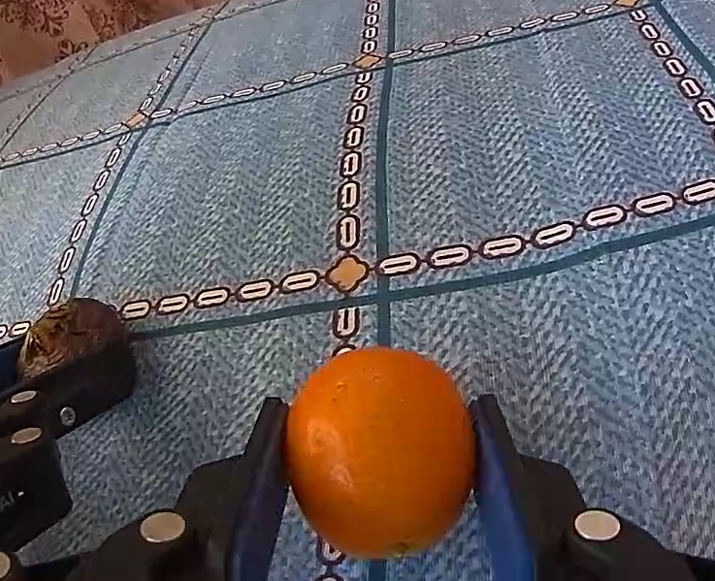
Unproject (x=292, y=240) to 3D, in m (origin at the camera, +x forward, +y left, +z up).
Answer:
(0.200, 0.022, 0.017)

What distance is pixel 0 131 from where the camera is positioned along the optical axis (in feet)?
1.166

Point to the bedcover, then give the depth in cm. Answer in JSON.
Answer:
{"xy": [580, 107], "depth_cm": 19.4}

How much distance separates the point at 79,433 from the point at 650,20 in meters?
0.274

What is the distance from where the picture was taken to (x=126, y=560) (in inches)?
2.82

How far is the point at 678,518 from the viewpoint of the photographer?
108 millimetres

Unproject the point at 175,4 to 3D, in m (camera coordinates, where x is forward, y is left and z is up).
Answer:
(0.959, 0.335, 0.512)

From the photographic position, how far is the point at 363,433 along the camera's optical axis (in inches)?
4.01

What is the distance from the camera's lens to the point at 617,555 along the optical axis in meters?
0.071

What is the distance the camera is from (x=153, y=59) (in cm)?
35.2

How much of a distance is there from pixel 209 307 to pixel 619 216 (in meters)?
0.132

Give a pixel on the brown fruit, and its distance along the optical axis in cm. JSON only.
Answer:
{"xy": [73, 327], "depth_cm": 17.7}

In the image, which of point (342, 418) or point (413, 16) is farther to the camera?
point (413, 16)

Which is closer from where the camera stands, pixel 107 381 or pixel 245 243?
pixel 107 381

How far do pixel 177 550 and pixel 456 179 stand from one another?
0.151m

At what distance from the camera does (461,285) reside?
169 mm

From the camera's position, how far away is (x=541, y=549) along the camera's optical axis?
75mm

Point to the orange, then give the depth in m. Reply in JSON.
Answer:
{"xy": [381, 466], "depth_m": 0.100}

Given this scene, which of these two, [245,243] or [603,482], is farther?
[245,243]

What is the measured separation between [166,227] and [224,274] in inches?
1.63
